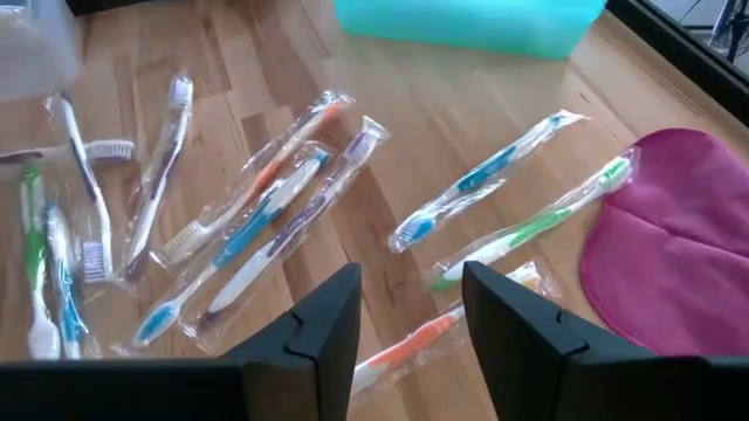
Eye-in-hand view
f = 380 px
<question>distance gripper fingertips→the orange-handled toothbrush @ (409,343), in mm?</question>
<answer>143mm.</answer>
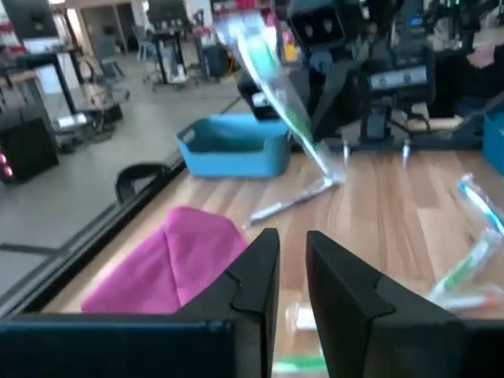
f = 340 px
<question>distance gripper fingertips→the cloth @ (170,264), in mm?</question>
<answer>320mm.</answer>
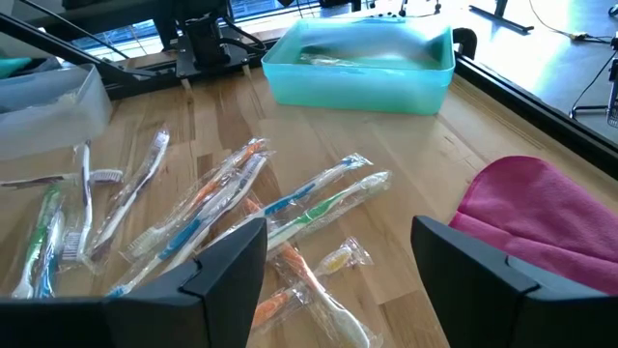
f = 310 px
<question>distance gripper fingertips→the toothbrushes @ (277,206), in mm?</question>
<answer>211mm.</answer>
